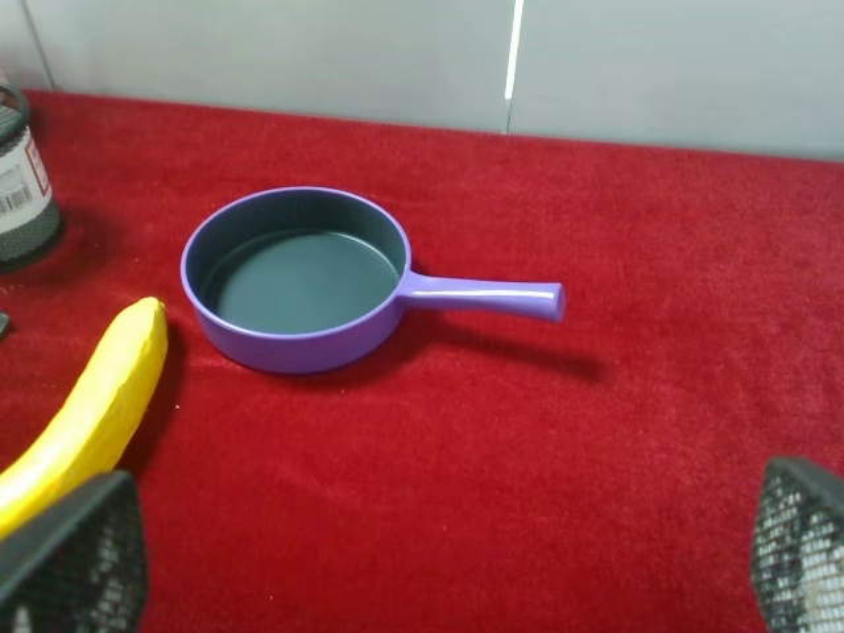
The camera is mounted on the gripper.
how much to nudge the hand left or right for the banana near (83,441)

Left 16.9 cm

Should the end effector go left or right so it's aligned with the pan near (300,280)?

Left

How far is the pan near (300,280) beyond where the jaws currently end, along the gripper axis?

Approximately 41.9 cm

